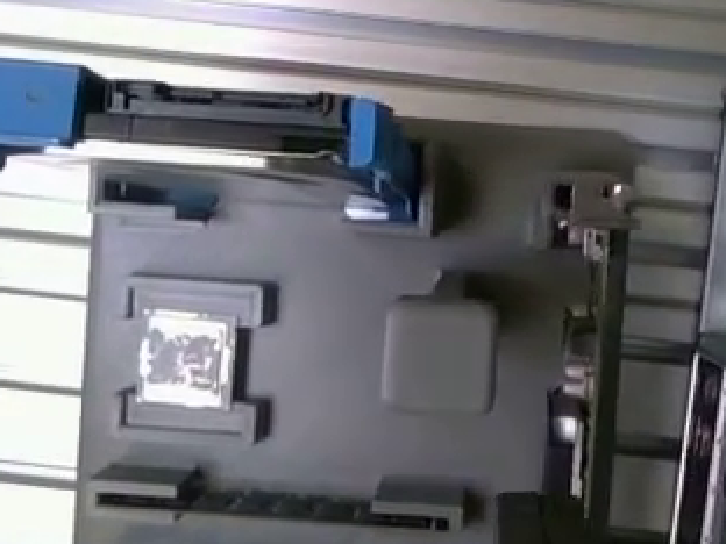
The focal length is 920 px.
The depth of the surface at (264, 333) is 379 millimetres.
The depth of the surface at (508, 377) is 368 millimetres.
The depth of the surface at (245, 294) is 370 millimetres.
The depth of the surface at (475, 326) is 232 millimetres.
The depth of the surface at (205, 136) is 229 millimetres.
The depth of the surface at (531, 122) is 369 millimetres.
